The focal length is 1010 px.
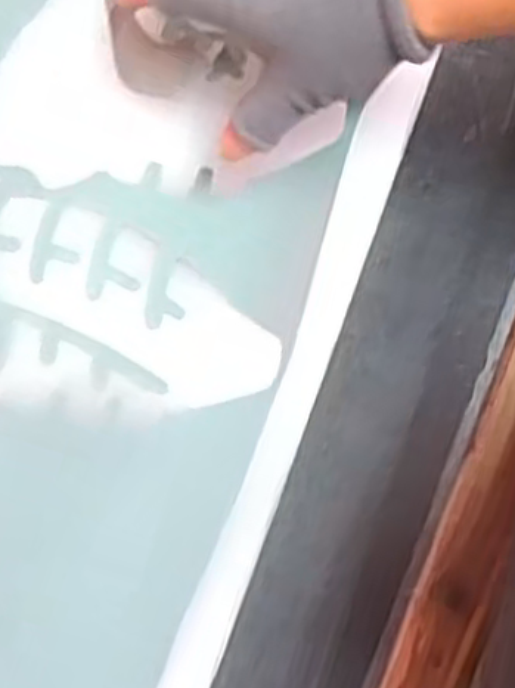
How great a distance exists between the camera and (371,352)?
49.7cm

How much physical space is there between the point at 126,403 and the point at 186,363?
3.3cm

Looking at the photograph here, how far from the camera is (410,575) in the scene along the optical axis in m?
0.46

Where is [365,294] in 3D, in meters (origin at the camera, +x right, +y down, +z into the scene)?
(0.054, -0.025, 0.500)

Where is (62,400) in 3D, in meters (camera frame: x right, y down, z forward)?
(-0.088, 0.026, 0.475)

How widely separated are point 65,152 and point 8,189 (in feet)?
0.11

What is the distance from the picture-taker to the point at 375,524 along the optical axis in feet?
1.56

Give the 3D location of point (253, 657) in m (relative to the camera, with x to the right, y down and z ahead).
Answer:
(-0.001, 0.141, 0.460)

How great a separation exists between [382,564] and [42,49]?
0.30 m

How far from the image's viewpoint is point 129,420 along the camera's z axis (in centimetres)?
47.0

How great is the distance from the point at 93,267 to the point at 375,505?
0.575ft

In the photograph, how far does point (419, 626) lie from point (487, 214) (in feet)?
0.68

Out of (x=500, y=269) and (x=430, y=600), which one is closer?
(x=430, y=600)

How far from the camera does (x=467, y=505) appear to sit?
44.7 centimetres

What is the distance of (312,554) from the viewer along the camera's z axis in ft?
1.54

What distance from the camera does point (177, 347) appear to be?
475 mm

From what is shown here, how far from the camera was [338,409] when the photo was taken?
49.1 centimetres

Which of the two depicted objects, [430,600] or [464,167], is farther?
[464,167]

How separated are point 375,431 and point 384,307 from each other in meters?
0.06

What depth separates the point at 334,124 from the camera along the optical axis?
18.20 inches
